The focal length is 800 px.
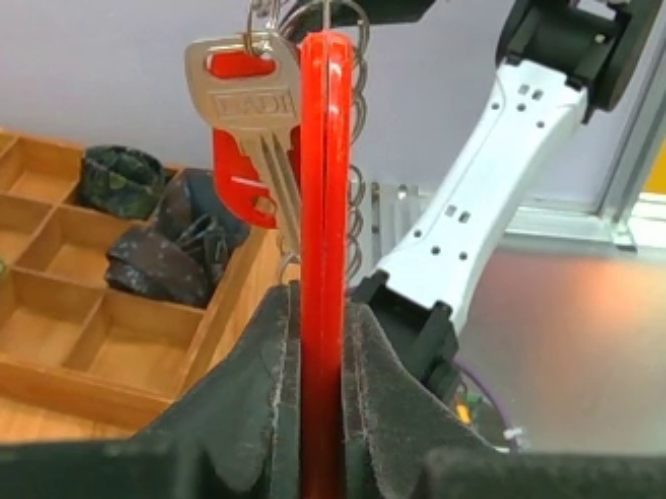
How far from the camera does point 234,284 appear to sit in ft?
2.221

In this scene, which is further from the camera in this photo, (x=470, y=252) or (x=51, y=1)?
(x=51, y=1)

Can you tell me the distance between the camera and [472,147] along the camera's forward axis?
0.543m

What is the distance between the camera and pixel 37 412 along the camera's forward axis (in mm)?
600

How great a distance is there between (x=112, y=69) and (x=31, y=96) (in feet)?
0.302

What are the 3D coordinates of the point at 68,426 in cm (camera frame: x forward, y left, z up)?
(59.3, 19.8, -13.2)

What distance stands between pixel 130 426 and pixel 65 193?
0.918 feet

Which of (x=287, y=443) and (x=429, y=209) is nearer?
(x=287, y=443)

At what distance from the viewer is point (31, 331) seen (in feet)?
2.123

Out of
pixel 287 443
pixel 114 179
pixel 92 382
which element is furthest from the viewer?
pixel 114 179

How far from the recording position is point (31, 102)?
2.567 feet

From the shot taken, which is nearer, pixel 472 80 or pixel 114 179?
pixel 114 179

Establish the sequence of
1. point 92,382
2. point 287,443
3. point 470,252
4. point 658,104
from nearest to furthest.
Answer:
point 287,443 < point 470,252 < point 92,382 < point 658,104

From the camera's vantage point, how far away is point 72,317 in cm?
65.3

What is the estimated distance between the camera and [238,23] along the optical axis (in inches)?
28.42

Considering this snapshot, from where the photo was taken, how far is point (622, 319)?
2.420 ft

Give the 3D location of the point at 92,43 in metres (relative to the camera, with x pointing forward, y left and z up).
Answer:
(0.738, 0.228, 0.195)

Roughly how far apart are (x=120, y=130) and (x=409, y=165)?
30.0cm

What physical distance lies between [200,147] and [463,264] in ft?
1.281

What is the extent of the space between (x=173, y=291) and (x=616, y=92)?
0.361m

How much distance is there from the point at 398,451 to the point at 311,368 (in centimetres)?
3.1

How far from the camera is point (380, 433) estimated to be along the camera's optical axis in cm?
8.4

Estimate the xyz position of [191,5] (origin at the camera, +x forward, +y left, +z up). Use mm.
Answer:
(710, 129, 222)
